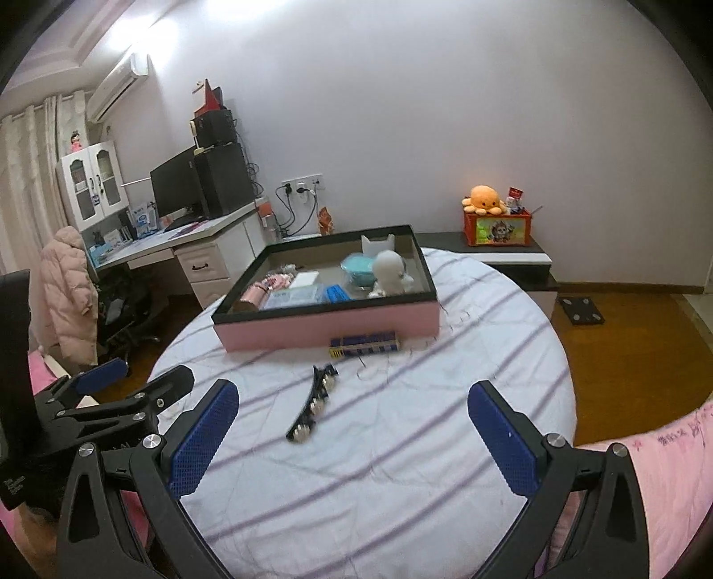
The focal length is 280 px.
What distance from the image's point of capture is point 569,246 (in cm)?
122.4

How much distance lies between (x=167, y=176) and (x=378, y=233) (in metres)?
1.67

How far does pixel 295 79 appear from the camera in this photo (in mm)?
1064

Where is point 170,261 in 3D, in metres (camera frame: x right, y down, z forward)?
(-1.588, -0.384, 2.009)

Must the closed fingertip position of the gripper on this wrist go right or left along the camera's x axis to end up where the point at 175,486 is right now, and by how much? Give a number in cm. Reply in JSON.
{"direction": "left", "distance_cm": 5.2}

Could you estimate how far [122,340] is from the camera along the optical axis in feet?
4.89

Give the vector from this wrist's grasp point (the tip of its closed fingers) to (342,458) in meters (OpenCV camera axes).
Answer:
(-0.008, 0.089, 0.072)

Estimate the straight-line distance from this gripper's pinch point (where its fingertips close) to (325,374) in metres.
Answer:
0.15

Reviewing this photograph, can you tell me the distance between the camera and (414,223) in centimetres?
141.5

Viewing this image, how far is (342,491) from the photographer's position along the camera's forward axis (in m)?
0.17

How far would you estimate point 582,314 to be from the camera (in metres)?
1.16

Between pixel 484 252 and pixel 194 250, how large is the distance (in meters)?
1.35

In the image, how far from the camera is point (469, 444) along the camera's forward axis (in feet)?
0.61

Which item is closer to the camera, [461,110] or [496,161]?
[461,110]

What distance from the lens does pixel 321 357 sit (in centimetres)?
31.2

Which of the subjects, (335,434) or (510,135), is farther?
(510,135)

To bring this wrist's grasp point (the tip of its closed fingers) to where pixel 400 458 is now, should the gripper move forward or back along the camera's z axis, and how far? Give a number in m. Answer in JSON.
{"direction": "forward", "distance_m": 0.063}

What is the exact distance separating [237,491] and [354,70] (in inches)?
61.80

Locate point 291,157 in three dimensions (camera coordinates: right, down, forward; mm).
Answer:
(-330, -818, 1338)

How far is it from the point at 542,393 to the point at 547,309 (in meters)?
1.17

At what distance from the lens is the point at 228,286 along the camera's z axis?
1.25 meters

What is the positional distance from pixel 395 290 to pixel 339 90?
4.252 ft

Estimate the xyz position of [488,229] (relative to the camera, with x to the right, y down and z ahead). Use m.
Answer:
(0.636, -0.352, 1.129)

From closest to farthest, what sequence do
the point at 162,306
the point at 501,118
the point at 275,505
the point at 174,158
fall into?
the point at 275,505 < the point at 501,118 < the point at 174,158 < the point at 162,306

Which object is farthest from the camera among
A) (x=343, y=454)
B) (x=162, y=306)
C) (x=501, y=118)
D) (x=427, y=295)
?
(x=162, y=306)

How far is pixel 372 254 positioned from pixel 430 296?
0.17m
